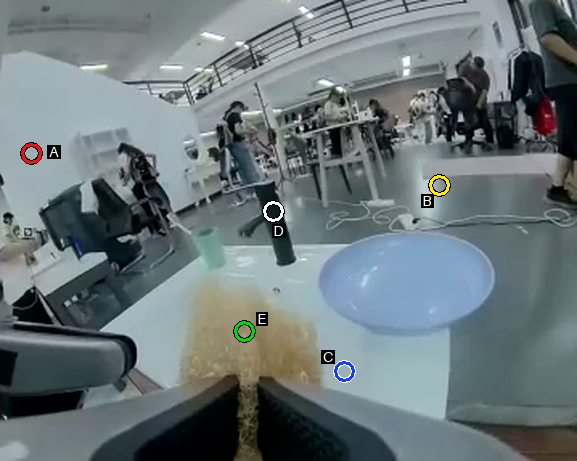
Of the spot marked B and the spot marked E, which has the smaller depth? The spot marked E.
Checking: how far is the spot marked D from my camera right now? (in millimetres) 486 millimetres.
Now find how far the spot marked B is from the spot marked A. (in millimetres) 4553 millimetres.
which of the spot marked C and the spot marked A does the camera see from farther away The spot marked A.
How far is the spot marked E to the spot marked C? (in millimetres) 194 millimetres.
